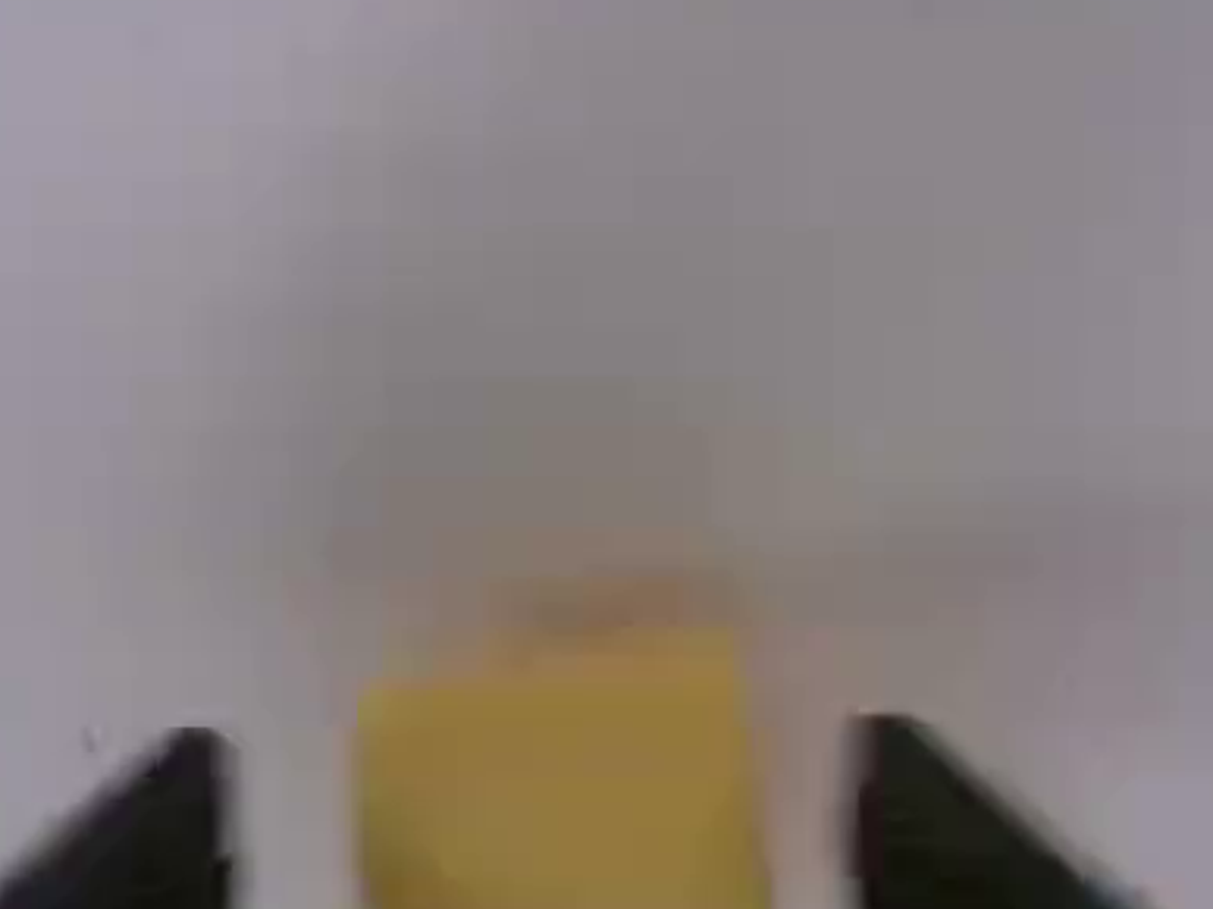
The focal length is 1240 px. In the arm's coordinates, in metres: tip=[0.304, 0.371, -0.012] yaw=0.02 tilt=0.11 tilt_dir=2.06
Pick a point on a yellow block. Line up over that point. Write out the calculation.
Yellow block: at (565, 813)
Going straight down, the gripper lands at: (545, 791)
Error right in the image ~ 0.002 m
Error up in the image ~ 0.002 m
Image right, in the arm's axes = (cos(yaw), sin(yaw)) = (cos(0.02), sin(0.02)) = (1.000, 0.020)
Image up, in the arm's axes = (-sin(yaw), cos(yaw)) = (-0.020, 1.000)
Move = error right * image right + error up * image up = 0.002 * (1.000, 0.020) + 0.002 * (-0.020, 1.000) = (0.002, 0.002) m
Goal = tip + move = (0.304, 0.371) + (0.002, 0.002) = (0.306, 0.373) m
Length of the move = sqrt(0.002**2 + 0.002**2) = 0.003 m
Already lined up (within 0.02 m)? 0.003 < 0.02, so yes
